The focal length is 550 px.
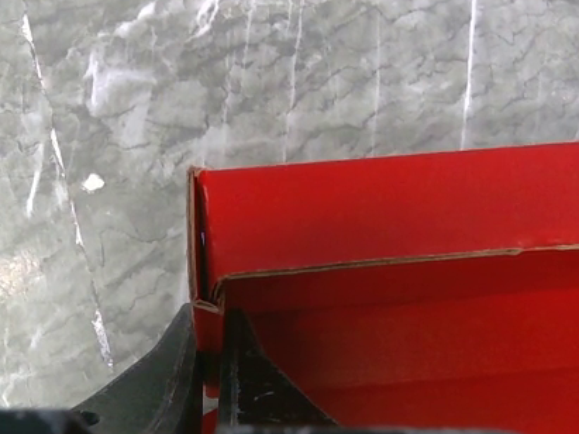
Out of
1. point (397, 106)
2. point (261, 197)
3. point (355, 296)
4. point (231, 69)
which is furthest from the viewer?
point (397, 106)

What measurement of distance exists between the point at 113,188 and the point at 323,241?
0.110 meters

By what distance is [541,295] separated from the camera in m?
0.162

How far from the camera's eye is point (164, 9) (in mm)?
199

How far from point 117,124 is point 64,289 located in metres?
0.058

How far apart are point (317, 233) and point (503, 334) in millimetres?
95

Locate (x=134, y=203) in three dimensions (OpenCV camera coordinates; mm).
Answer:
(-52, -5, 182)

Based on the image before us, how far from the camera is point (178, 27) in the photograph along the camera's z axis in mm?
199

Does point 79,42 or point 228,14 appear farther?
point 228,14

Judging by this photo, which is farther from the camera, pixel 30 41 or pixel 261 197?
pixel 30 41

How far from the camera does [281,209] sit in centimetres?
9.3

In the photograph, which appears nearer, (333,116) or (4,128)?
(4,128)

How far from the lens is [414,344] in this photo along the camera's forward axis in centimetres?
15.9

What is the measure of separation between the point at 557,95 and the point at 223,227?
0.692ft

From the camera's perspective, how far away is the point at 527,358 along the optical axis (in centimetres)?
16.3

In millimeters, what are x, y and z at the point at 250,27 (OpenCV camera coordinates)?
(-15, -70, 208)

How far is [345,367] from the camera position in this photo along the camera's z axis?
6.18 inches

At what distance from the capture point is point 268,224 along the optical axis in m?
0.092

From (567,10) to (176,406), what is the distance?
259mm

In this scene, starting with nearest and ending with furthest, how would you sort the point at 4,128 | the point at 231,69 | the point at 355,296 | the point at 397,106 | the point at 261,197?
the point at 261,197 < the point at 355,296 < the point at 4,128 < the point at 231,69 < the point at 397,106

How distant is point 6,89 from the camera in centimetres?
17.5

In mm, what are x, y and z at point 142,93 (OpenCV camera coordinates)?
(-51, -43, 190)

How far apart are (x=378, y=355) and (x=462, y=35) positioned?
148 millimetres
